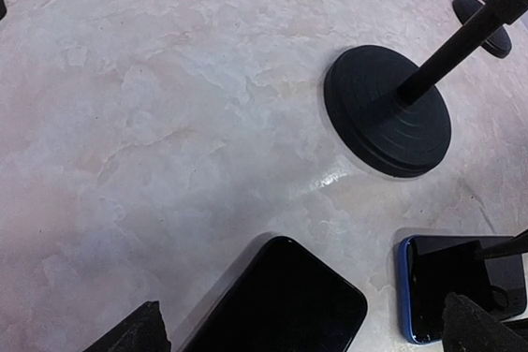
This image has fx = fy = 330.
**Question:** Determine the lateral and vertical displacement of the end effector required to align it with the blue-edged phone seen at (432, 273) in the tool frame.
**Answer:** 8.4 cm to the right; 6.6 cm down

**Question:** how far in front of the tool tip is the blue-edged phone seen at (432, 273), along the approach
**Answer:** 7.9 cm

